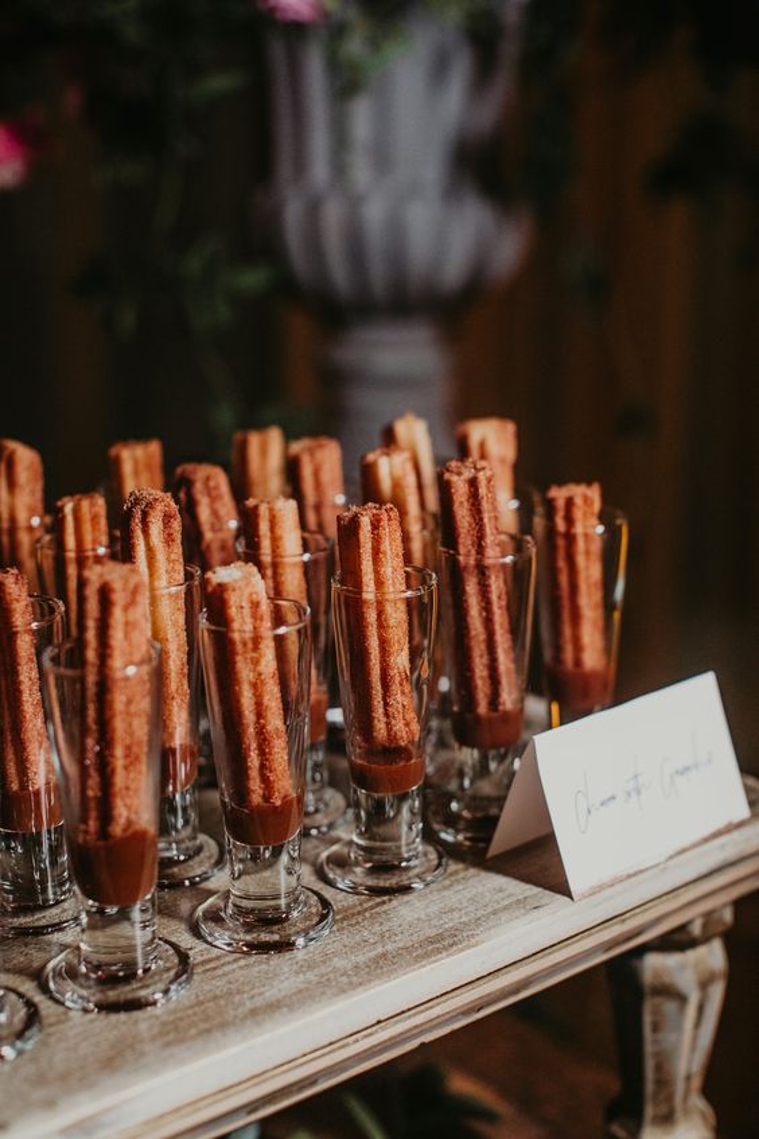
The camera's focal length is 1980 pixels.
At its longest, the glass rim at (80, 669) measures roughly 0.033m.
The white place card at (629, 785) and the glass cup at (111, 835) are 0.180m apart.
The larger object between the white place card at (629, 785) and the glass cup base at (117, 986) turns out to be the white place card.
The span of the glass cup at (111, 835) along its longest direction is 0.107m.
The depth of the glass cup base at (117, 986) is 0.583m.
